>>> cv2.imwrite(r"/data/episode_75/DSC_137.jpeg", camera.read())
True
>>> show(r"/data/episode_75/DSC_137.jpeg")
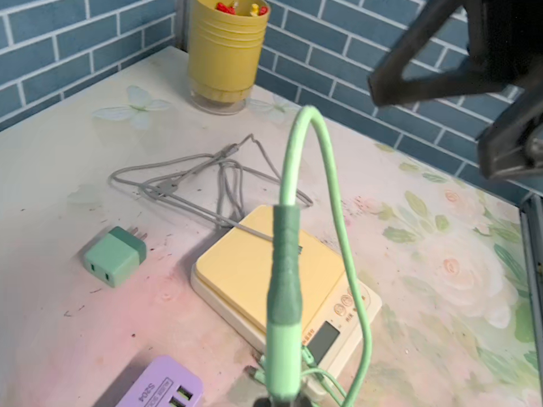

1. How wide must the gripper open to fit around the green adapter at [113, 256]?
5.0 centimeters
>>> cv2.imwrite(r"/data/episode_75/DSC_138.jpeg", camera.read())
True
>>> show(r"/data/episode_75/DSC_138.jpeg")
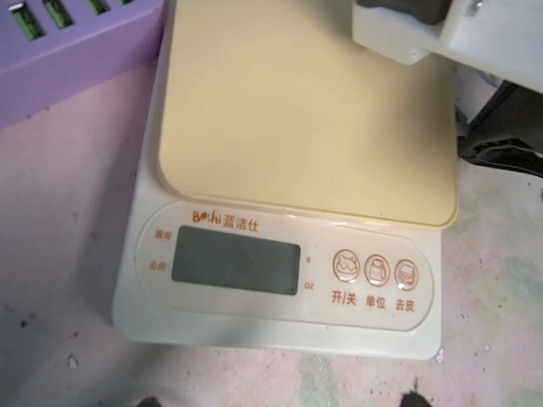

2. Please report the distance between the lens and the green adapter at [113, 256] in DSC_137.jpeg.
37.3 centimeters
